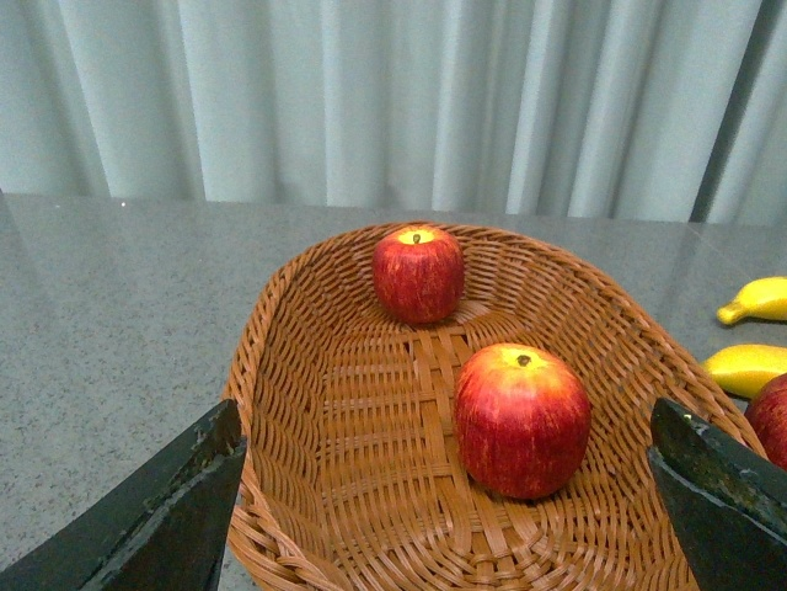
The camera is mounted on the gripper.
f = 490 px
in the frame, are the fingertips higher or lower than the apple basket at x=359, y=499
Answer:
higher
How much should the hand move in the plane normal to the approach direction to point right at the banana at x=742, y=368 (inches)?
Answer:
9.0 in to the right, 5.3 in down
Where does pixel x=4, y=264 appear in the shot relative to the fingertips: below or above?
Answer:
above
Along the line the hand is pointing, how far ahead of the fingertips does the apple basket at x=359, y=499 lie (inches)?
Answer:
3.3 in
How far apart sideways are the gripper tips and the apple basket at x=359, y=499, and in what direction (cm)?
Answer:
2.6 cm to the left
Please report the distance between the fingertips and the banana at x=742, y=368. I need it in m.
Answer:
0.323 m
